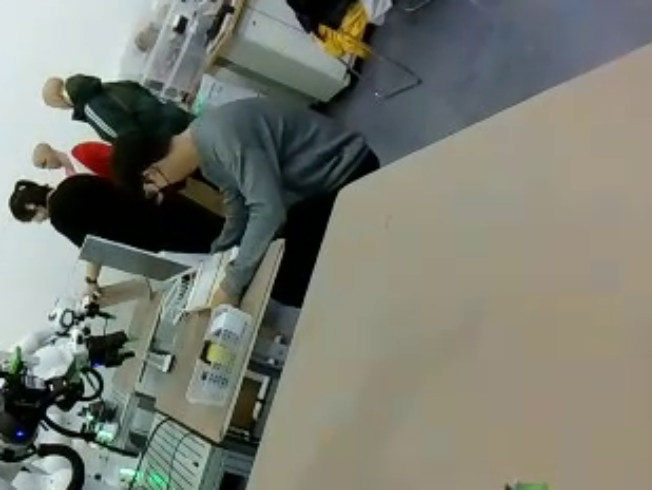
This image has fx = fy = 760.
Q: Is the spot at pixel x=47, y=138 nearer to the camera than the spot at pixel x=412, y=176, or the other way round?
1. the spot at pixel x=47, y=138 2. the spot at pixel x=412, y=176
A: 2
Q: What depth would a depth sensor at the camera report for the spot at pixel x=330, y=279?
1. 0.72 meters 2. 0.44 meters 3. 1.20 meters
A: 3
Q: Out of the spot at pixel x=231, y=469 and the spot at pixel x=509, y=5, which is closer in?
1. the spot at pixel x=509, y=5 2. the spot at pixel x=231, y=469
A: 2
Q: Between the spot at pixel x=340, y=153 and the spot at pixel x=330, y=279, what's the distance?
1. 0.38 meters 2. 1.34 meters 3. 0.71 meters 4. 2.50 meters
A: 2
